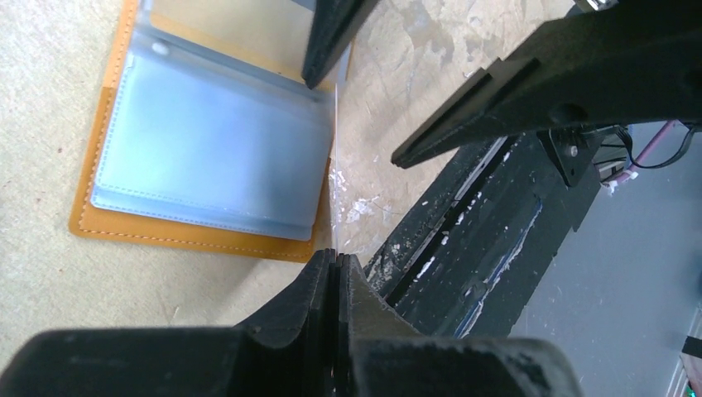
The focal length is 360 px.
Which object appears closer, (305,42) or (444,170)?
(305,42)

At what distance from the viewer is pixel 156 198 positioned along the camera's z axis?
5.63 inches

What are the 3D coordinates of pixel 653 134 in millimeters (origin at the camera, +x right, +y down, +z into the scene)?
(352, -78, 417)

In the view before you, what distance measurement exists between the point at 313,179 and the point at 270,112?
0.04 m

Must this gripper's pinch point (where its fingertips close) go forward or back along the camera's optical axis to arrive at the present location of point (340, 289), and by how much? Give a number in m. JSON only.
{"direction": "back", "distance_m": 0.050}

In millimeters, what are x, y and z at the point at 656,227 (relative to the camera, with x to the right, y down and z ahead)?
(390, 36, 457)

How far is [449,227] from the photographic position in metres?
0.25

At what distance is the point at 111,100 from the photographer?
0.446 ft

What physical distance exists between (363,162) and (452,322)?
5.33 inches

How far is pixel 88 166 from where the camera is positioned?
13.4 centimetres

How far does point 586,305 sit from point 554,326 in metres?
0.06

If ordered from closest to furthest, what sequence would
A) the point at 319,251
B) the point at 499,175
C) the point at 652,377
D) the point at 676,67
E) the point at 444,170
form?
1. the point at 676,67
2. the point at 319,251
3. the point at 444,170
4. the point at 499,175
5. the point at 652,377

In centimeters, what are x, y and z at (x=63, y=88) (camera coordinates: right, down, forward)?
(-11.0, -4.2, 13.3)

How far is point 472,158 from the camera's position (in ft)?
0.87

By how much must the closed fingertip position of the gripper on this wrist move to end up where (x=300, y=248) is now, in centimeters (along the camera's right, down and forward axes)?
(-2.1, 0.1, 3.7)

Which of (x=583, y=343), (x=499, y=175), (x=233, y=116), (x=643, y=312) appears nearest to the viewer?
(x=233, y=116)

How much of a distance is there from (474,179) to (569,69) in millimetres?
195

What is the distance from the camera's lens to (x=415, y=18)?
0.22 m

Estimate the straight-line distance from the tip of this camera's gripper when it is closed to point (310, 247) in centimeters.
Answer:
4.4

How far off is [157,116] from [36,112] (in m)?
0.04

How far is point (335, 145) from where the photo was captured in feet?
0.65

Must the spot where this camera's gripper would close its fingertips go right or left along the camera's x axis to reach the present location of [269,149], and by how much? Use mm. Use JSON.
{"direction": "left", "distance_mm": 34}

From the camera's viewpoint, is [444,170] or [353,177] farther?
[444,170]

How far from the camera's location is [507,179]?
0.923ft

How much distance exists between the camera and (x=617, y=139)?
1.188ft

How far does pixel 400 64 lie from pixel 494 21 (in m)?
0.10

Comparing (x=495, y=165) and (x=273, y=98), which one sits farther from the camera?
(x=495, y=165)
